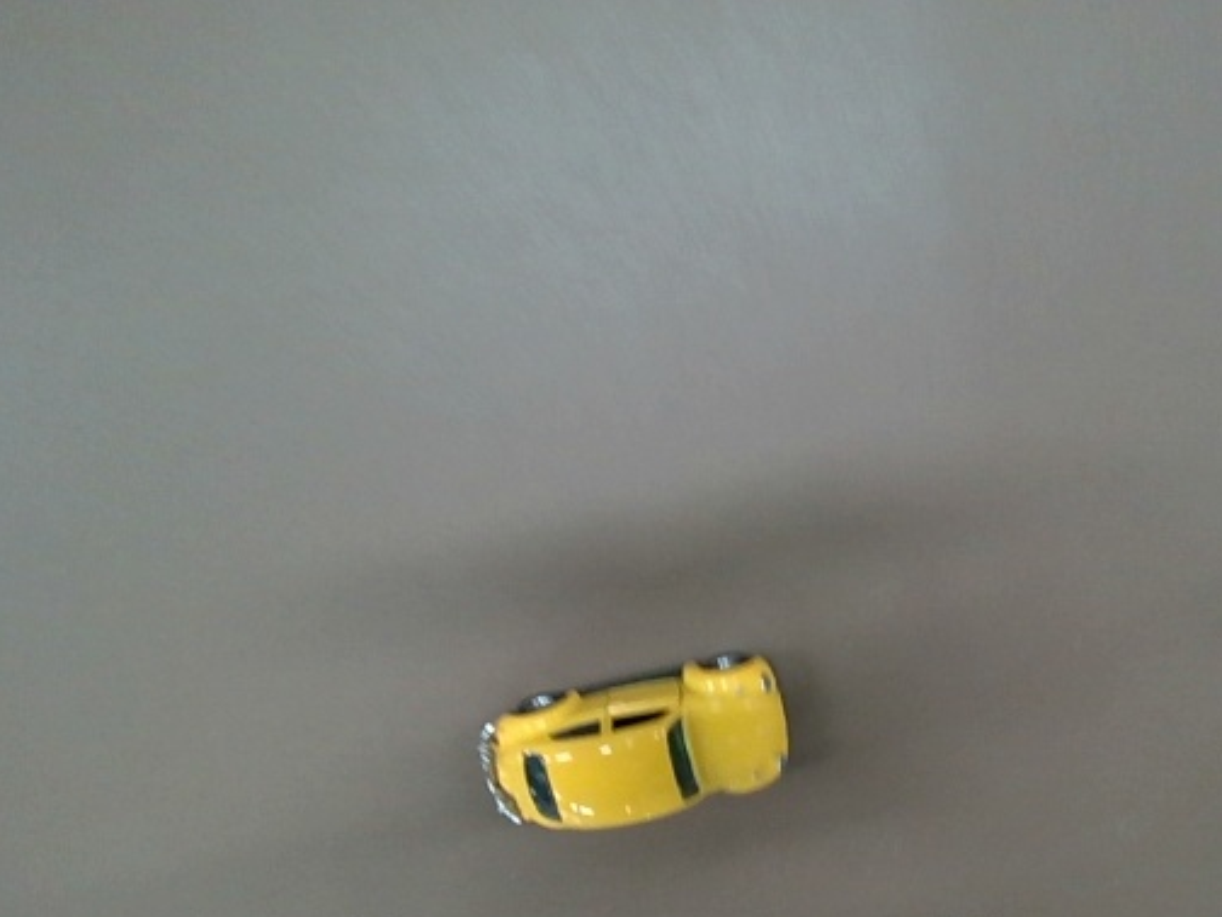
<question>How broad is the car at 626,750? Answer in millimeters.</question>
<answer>50 millimeters</answer>
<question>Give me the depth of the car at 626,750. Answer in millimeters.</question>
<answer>317 millimeters</answer>
